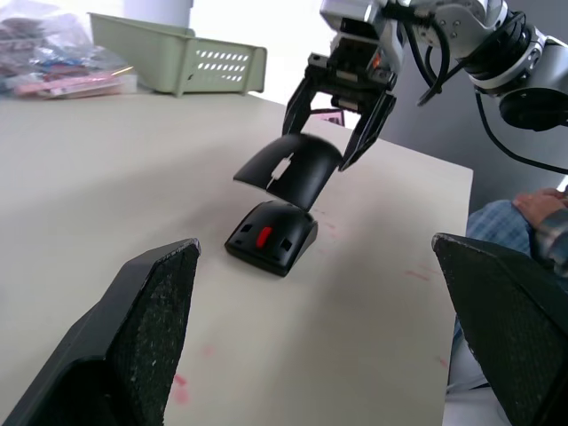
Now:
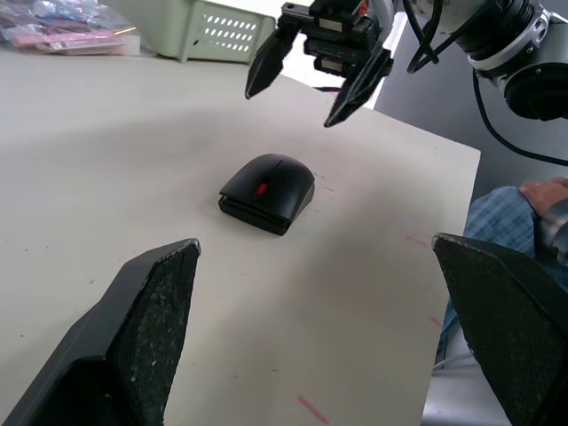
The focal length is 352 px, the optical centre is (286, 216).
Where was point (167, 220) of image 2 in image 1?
hidden
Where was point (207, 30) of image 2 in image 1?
[201, 65]
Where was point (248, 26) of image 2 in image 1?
[240, 57]
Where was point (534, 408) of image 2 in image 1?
on the gripper
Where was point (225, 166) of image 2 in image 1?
[228, 209]
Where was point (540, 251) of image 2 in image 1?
[537, 262]
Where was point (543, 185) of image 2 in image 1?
[536, 197]
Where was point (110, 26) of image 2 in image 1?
[107, 67]
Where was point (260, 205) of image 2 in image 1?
[265, 253]
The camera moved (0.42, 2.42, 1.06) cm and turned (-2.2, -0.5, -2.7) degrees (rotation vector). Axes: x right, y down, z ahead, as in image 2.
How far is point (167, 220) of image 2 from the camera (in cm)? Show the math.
Match in image 1: hidden, so can't triangulate
Depth ≈ 23.0 cm
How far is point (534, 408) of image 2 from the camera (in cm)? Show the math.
Match in image 1: it moves with the camera, so can't triangulate
Depth ≈ 6.4 cm
